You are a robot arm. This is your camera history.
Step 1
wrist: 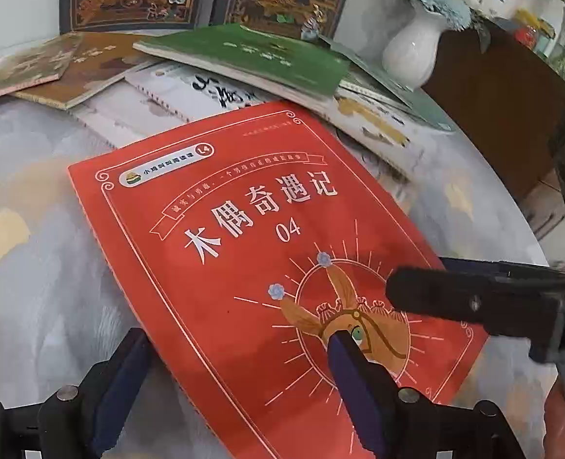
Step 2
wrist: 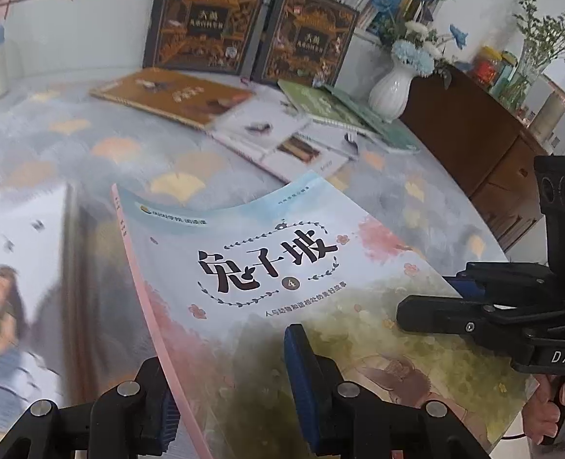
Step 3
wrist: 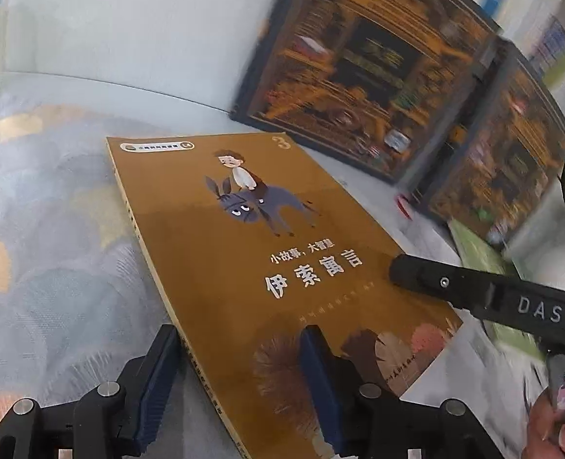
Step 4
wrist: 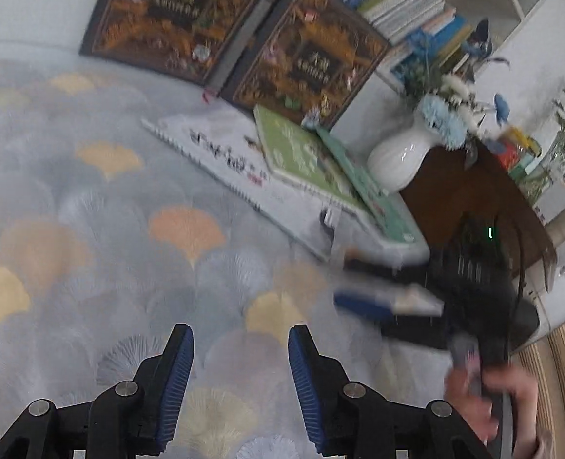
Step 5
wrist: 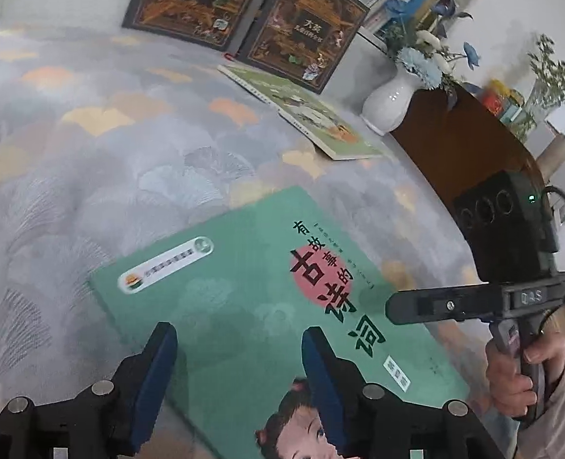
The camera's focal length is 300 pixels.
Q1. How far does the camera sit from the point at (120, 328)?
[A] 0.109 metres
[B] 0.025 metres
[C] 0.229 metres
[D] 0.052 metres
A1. A

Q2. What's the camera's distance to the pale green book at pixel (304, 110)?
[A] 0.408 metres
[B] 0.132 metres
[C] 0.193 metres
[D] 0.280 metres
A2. A

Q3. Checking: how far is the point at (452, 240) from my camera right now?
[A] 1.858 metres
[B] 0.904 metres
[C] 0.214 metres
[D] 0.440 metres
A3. D

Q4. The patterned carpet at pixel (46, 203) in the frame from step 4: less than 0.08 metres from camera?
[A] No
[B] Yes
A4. A

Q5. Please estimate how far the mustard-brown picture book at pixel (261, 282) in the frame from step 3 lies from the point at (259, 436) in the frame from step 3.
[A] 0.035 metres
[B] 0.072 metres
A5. B

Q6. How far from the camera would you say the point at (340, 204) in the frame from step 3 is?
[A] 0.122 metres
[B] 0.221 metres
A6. B

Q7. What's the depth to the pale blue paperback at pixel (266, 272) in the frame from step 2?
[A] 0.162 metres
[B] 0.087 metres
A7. A

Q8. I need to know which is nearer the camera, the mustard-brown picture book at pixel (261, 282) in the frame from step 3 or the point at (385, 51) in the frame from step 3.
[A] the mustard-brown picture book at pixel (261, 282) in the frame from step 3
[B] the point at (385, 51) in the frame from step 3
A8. A

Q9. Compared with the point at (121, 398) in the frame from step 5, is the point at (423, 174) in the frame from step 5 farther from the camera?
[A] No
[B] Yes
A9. B

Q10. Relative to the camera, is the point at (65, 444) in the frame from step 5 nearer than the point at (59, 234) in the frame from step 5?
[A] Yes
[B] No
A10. A

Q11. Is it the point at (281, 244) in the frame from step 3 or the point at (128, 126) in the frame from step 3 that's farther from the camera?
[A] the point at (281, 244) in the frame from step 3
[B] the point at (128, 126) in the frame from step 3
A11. B

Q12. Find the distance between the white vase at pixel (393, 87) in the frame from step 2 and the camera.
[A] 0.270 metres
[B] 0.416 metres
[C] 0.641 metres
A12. C

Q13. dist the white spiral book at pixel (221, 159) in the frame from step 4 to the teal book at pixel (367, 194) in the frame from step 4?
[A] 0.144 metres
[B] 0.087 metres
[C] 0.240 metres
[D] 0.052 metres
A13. C

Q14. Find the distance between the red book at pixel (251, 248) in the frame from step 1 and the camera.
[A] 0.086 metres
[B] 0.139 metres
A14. B

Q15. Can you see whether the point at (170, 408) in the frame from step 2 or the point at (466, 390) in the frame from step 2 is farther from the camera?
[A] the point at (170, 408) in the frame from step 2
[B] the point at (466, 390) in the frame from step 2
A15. B

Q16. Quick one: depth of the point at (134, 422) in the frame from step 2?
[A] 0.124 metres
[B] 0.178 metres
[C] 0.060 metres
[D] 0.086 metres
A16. C

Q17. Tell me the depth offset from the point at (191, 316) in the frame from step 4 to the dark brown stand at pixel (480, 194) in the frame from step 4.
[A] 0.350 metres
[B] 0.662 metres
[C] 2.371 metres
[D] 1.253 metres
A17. A

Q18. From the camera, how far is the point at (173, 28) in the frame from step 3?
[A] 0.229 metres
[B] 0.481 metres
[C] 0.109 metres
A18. A

